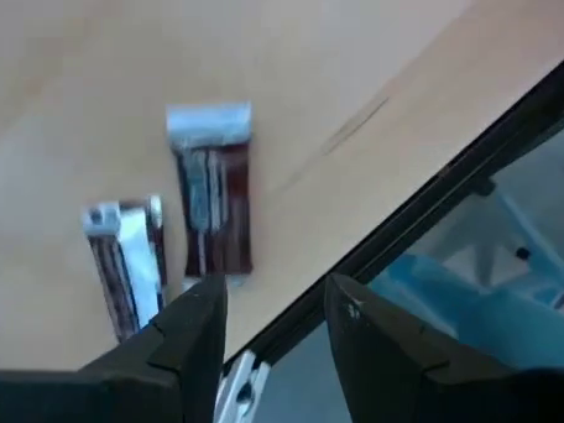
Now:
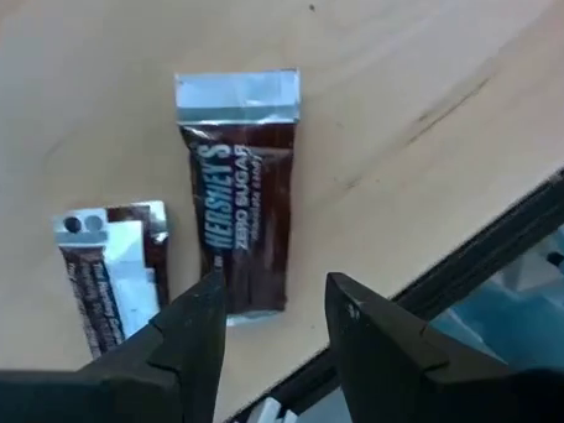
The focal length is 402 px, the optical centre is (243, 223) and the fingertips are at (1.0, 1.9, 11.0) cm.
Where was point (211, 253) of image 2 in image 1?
[194, 232]
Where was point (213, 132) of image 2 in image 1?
[192, 148]
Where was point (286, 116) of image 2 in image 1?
[241, 134]
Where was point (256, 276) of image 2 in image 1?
[228, 248]
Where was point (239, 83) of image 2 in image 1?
[209, 113]
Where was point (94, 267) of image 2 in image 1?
[111, 244]
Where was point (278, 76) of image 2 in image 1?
[235, 106]
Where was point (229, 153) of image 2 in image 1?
[204, 162]
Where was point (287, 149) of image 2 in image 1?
[244, 156]
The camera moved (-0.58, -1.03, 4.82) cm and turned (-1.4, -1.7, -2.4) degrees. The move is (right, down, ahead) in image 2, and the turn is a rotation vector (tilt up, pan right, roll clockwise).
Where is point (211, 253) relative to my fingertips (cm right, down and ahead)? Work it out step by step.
In image 1: (194, 232)
Lens distortion: small
With the camera's turn undone = (194, 232) rotated by (1.4, 1.7, 2.4) degrees = (206, 220)
Shift in y = 220 − 253 = -33 px
Pixels from centre = 220 − 223 = -3 px
Depth = (focal length × move down − pixels from centre × move ahead) / shift = (402 × (-1.03) − (-3) × 4.82) / (-33) = (-414.06 − (-14.46)) / (-33) = -399.6 / (-33) = 12.1 cm
Right of the camera = (x − centre x) × depth / focal length = (211 − 243) × 12.1 / 402 = -1.0 cm
Down from the camera = (y − centre y) × depth / focal length = (253 − 223) × 12.1 / 402 = 0.9 cm
From the fingertips = (right, down, depth) − fingertips = (-1.0, 0.9, 12.1) − (1.0, 1.9, 11.0) = (-2.0, -1.0, 1.1) cm
If I closed now, would that point be between the fingertips? maybe
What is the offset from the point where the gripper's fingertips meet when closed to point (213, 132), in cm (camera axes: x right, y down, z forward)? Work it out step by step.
In image 1: (192, 148)
Lens distortion: small
With the camera's turn undone = (192, 148) rotated by (1.4, 1.7, 2.4) degrees = (207, 136)
Shift in x = 207 − 213 = -6 px, too small to triangulate
Depth ≈ 10.5 cm
Right of the camera = (x − centre x) × depth / focal length = (213 − 243) × 10.5 / 402 = -0.8 cm
Down from the camera = (y − centre y) × depth / focal length = (132 − 223) × 10.5 / 402 = -2.4 cm
From the fingertips = (right, down, depth) − fingertips = (-0.8, -2.4, 10.5) − (1.0, 1.9, 11.0) = (-1.8, -4.3, -0.5) cm
If I closed now, would that point be between the fingertips? no
